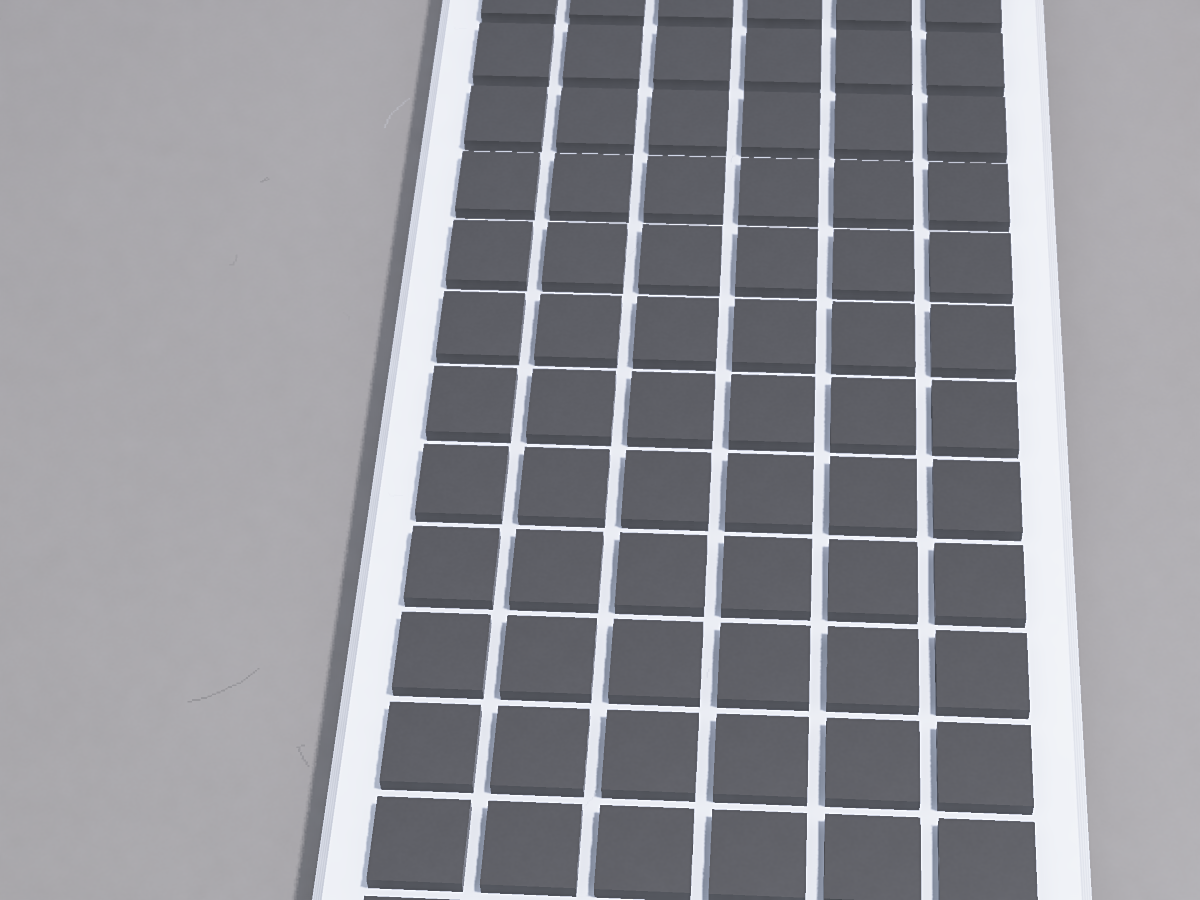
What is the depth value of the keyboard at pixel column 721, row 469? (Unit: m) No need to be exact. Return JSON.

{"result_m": 0.50}

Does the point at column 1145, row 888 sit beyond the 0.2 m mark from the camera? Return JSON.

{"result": true}

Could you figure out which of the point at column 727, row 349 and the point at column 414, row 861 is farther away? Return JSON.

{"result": "point at column 727, row 349"}

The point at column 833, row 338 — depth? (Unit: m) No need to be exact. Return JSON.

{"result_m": 0.51}

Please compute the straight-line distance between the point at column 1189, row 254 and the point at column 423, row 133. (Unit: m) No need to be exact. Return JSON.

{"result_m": 0.16}

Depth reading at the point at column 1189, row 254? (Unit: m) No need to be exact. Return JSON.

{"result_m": 0.54}

